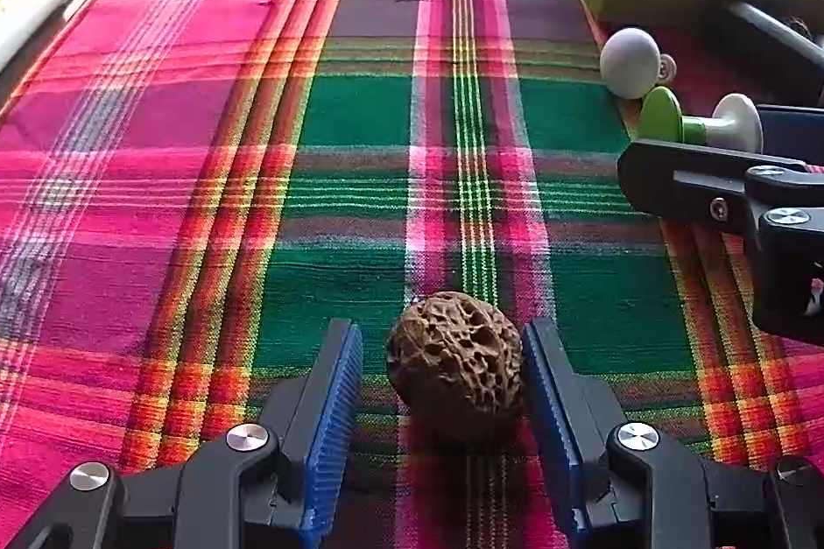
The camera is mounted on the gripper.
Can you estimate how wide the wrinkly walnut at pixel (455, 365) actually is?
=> Measured across, the wrinkly walnut at pixel (455, 365) comes to 2.8 centimeters.
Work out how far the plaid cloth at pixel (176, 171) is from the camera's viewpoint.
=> The plaid cloth at pixel (176, 171) sits 16.1 centimeters from the camera.
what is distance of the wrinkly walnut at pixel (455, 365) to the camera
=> The distance between the lens and the wrinkly walnut at pixel (455, 365) is 10.0 centimeters.
